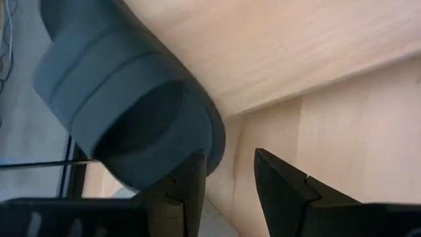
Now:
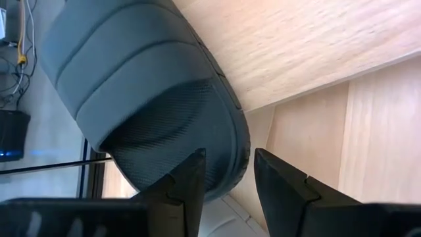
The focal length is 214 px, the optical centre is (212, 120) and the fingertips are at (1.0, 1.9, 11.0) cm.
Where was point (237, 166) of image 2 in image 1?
[211, 169]
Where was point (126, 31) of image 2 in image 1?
[115, 50]
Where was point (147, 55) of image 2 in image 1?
[132, 66]
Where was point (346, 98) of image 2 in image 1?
[298, 112]
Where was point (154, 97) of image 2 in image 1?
[140, 97]
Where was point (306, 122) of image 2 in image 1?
[268, 132]
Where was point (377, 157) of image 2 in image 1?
[322, 160]
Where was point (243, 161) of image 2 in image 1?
[215, 164]
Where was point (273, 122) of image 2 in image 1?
[242, 132]
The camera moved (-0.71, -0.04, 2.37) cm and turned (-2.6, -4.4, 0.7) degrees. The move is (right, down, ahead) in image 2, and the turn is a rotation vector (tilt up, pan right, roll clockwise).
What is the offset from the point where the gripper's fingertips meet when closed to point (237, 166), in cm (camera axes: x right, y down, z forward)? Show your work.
Same point in image 1: (211, 169)
Lens distortion: small
Without the rotation = (211, 169) rotated by (2.6, 4.4, -0.7) degrees = (228, 159)
Shift in x = 228 - 237 = -9 px, too small to triangulate
Estimated depth ≈ 12.1 cm
Right of the camera = (x - centre x) · depth / focal length = (237 - 212) · 12.1 / 214 = 1.4 cm
Down from the camera = (y - centre y) · depth / focal length = (166 - 120) · 12.1 / 214 = 2.6 cm
From the fingertips = (right, down, depth) - fingertips = (1.4, 2.6, 12.1) - (1.0, 1.9, 11.0) = (0.4, 0.7, 1.1) cm
Is that point where the fingertips would close? maybe
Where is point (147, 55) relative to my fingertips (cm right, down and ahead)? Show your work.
Same point in image 1: (132, 66)
Lens distortion: small
Without the rotation = (132, 66) rotated by (2.6, 4.4, -0.7) degrees = (149, 58)
Shift in y = 58 - 55 = 3 px, too small to triangulate
Estimated depth ≈ 12.1 cm
Right of the camera = (x - centre x) · depth / focal length = (147 - 212) · 12.1 / 214 = -3.7 cm
Down from the camera = (y - centre y) · depth / focal length = (55 - 120) · 12.1 / 214 = -3.7 cm
From the fingertips = (right, down, depth) - fingertips = (-3.7, -3.7, 12.1) - (1.0, 1.9, 11.0) = (-4.7, -5.6, 1.1) cm
Is that point where the fingertips would close? no
